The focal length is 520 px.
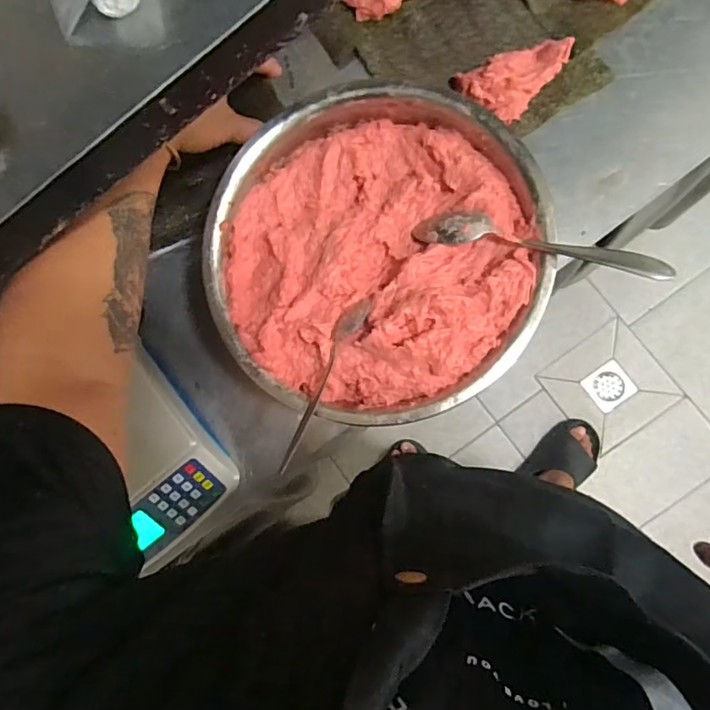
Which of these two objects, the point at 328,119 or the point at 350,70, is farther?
the point at 350,70

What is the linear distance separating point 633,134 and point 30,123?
0.536 meters

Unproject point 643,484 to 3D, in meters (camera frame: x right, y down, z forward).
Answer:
(0.680, 0.309, 1.264)

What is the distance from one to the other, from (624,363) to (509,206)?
101.8 cm

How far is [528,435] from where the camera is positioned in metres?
1.311

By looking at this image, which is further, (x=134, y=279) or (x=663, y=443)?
(x=663, y=443)

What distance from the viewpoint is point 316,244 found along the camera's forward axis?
18.47 inches

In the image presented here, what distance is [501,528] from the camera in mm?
321

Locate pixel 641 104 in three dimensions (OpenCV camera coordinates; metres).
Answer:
(0.287, -0.251, 0.557)

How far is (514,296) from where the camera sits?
0.427 m

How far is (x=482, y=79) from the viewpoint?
55.0cm

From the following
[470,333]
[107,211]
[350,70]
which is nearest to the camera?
[107,211]

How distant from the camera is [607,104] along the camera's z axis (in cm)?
55.9

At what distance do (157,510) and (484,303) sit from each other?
0.377 meters

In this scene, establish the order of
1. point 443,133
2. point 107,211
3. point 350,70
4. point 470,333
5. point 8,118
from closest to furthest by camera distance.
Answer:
point 8,118
point 107,211
point 470,333
point 443,133
point 350,70

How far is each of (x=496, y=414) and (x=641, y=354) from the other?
372 millimetres

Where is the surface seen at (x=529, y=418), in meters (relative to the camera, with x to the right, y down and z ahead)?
(0.431, 0.160, 1.318)

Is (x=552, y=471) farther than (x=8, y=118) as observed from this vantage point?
Yes

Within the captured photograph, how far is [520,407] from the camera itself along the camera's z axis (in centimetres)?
131.9

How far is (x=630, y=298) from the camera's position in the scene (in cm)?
131.6

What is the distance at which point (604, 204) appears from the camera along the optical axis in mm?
547

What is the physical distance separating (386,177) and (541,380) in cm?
97.4

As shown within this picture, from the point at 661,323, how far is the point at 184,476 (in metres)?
1.233
